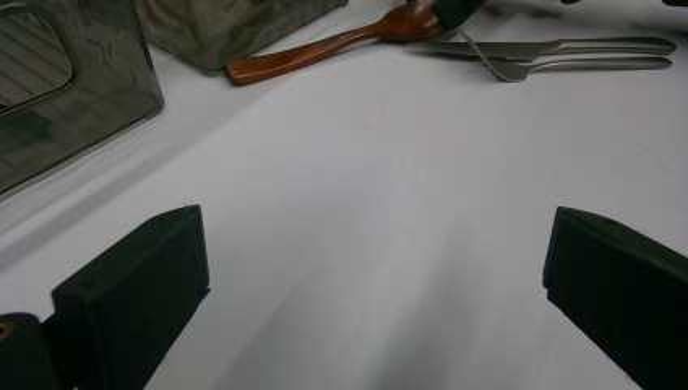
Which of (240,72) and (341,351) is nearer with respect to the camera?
(341,351)

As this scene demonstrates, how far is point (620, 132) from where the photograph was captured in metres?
0.214

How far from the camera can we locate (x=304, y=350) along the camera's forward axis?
12.0cm

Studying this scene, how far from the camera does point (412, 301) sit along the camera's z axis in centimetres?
13.5

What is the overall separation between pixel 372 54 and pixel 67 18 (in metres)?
0.168

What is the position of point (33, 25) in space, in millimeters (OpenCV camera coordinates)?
(-110, -60, 124)

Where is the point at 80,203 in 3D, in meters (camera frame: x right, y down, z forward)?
(-0.110, 0.004, 0.146)

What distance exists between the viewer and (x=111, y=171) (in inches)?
6.21

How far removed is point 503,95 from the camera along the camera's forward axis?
0.226 metres

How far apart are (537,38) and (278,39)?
0.680 ft

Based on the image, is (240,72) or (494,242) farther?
(240,72)

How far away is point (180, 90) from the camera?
0.649ft

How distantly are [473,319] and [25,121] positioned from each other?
0.619ft

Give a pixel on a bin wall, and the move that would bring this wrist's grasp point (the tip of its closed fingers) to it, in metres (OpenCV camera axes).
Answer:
[64, 90], offset (-0.123, -0.050, 0.028)

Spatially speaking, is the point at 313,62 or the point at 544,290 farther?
the point at 313,62

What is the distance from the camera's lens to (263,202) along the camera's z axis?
156 mm

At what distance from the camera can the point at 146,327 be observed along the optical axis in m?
0.062

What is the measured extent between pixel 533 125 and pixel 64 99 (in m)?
0.237
